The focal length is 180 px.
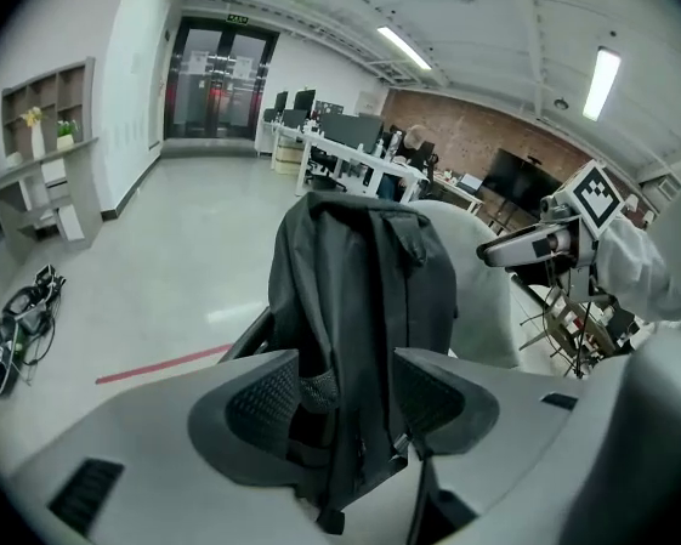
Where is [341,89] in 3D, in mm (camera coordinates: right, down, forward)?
(-39, -4238, 3086)

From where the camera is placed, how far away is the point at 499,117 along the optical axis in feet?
6.431

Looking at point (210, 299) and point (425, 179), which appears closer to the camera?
point (210, 299)

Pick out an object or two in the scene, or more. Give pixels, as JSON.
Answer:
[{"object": "glass doors", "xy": [219, 81]}, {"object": "green sign", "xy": [240, 21]}]

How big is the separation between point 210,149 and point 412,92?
4730 mm

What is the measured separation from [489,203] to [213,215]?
13.491 feet

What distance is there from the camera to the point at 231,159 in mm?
2743

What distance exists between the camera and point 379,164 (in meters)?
1.108

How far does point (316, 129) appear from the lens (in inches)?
65.25

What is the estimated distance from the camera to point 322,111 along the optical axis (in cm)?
167.3

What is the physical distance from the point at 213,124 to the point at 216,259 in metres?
3.465

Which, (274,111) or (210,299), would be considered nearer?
(210,299)

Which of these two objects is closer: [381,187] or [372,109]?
[381,187]

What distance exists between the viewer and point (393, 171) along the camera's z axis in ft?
3.904

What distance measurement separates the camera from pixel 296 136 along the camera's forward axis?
1879 millimetres

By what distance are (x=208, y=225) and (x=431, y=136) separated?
4.411 m

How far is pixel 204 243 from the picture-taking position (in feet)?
3.849

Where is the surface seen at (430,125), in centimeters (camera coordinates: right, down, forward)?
(195.7, -324.0, 304.3)
